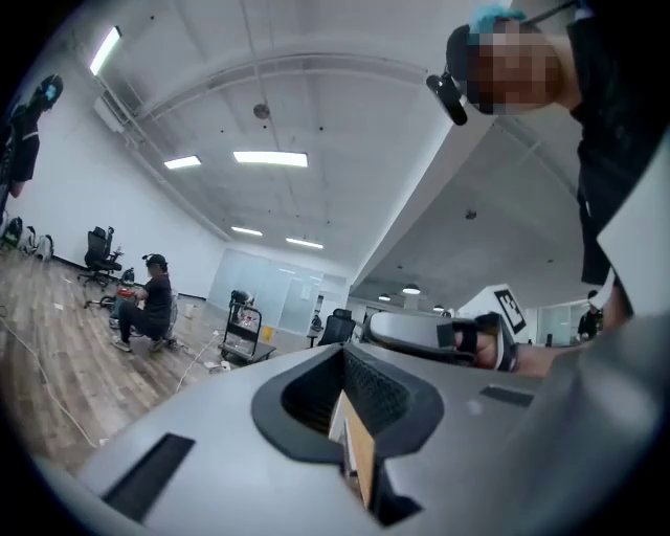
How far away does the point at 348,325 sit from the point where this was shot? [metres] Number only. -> 2.497
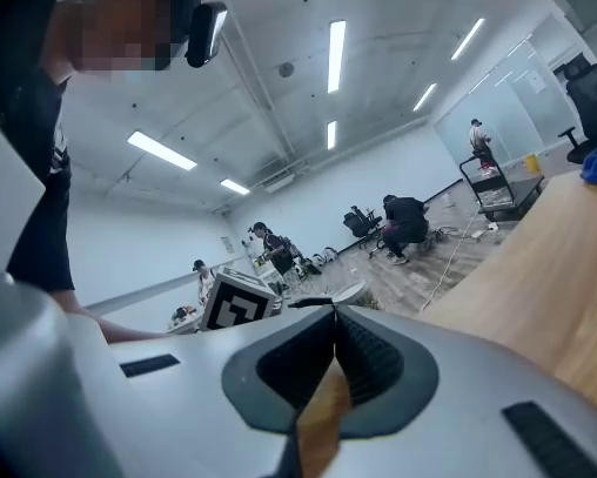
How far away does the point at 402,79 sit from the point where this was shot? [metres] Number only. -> 3.206
